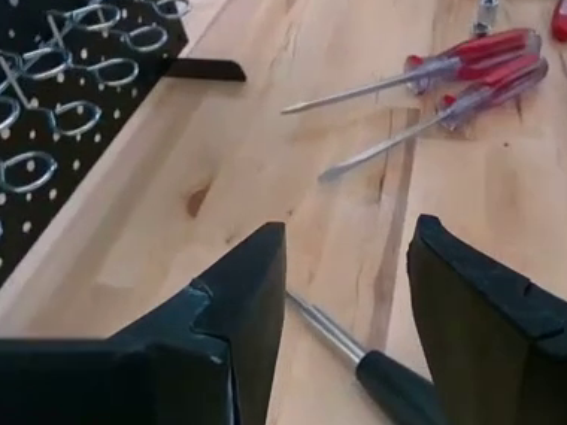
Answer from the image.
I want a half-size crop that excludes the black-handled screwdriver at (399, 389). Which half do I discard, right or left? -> right
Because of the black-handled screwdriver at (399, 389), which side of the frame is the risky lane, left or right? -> right
